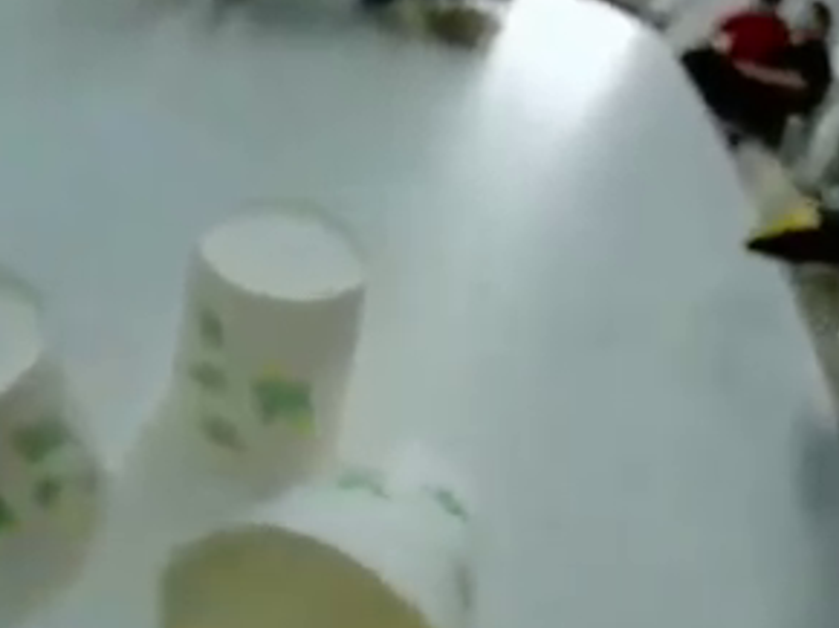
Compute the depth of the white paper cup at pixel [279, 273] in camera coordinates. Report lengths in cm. 16.5 centimeters
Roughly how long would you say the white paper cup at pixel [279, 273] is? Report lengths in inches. 3.6 inches
